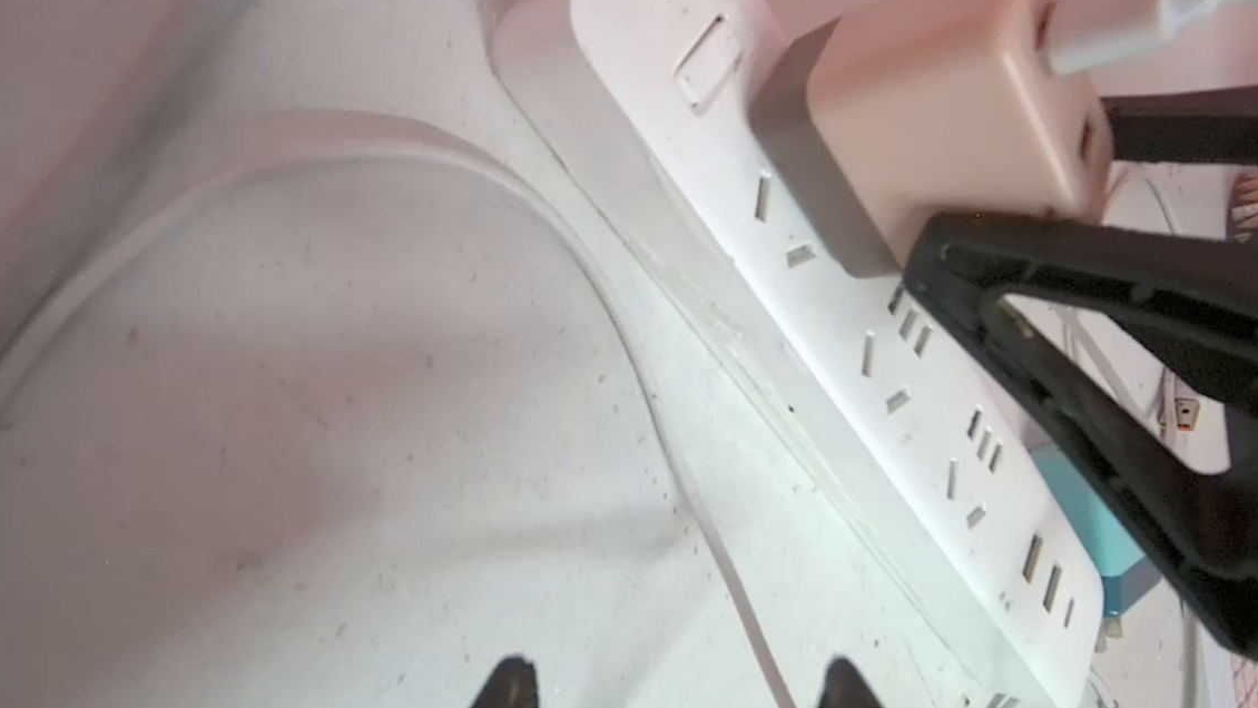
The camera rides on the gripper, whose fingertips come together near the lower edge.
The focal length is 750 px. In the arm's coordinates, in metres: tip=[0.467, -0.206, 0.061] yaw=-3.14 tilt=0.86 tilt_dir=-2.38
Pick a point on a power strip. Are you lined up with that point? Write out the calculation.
Power strip: at (638, 49)
Going straight down, the gripper lands at: (508, 608)
Gap right in the image ≈ 0.009 m
Gap up in the image ≈ 0.087 m
Image right, in the arm's axes = (cos(yaw), sin(yaw)) = (cos(-3.14), sin(-3.14)) = (-1.000, -0.002)
Image up, in the arm's axes = (-sin(yaw), cos(yaw)) = (0.002, -1.000)
Move = gap right × image right + gap up × image up = 0.009 × (-1.000, -0.002) + 0.087 × (0.002, -1.000) = (-0.009, -0.087) m
New position = tip + move = (0.467, -0.206) + (-0.009, -0.087) = (0.458, -0.293) m
Distance to move = √((-0.009)² + (-0.087)²) = 0.087 m
Lined up (within 0.02 m)? 0.087 ≥ 0.02, so no
